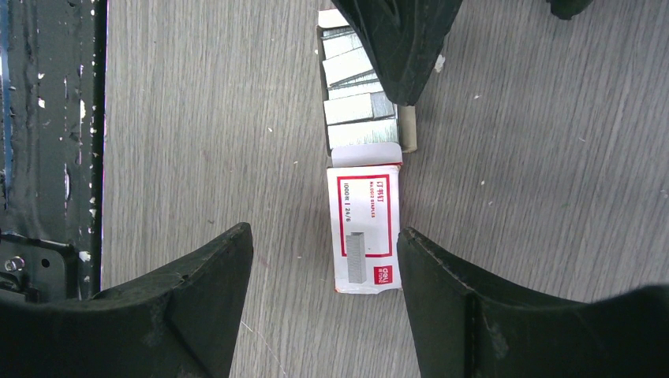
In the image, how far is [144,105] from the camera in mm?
203

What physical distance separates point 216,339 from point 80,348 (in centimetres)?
5.7

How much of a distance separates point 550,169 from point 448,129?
0.06 meters

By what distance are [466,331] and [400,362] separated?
0.482 feet

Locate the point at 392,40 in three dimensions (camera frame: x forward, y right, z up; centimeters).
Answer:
(10.6, 1.9, 4.8)

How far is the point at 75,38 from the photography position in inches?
7.96

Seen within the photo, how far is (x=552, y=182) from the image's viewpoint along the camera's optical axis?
17.4 cm

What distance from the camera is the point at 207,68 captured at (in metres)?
0.19

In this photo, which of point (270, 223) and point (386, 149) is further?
point (270, 223)

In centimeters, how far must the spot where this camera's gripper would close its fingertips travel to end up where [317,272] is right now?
6.1

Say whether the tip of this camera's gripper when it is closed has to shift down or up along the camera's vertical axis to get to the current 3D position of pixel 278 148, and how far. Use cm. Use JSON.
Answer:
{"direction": "up", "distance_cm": 4.4}

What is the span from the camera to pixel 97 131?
211 millimetres

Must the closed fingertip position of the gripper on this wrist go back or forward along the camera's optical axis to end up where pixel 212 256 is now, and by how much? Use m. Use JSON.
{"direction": "back", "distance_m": 0.044}

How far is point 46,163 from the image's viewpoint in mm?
219

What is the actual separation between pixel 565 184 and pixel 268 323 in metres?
0.19

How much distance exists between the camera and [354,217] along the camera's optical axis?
174mm

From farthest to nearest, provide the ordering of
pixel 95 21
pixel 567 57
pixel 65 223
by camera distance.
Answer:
pixel 65 223 > pixel 95 21 > pixel 567 57

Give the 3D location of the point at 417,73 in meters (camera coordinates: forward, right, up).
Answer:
(0.106, 0.027, 0.037)

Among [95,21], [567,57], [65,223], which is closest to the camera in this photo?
[567,57]

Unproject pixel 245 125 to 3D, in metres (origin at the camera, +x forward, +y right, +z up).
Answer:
(0.195, -0.048, 0.039)

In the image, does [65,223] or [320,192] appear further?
[65,223]

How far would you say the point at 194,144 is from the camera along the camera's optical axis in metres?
0.20

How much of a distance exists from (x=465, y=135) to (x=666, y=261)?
11.9cm

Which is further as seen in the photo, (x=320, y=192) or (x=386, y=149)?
(x=320, y=192)

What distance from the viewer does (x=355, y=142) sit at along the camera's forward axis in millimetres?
172

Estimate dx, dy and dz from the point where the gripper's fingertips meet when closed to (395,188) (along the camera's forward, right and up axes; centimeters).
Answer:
(2.2, 3.6, 2.0)

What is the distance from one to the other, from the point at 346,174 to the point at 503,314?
0.12m
